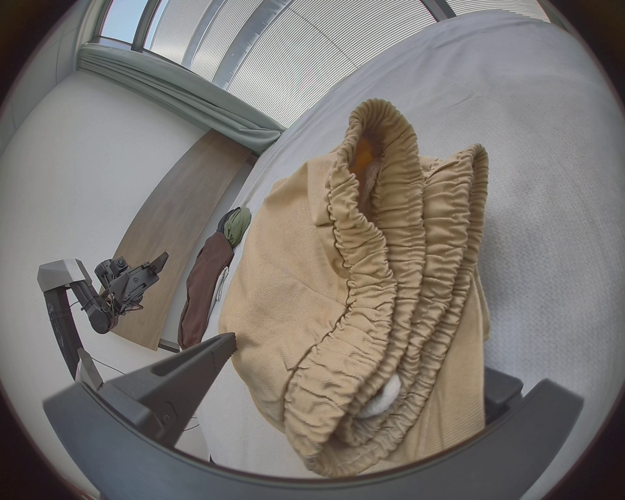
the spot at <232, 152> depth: 110.3 centimeters
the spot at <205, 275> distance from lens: 42.2 centimeters
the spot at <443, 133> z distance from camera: 9.5 centimeters
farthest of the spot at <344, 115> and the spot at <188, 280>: the spot at <188, 280>
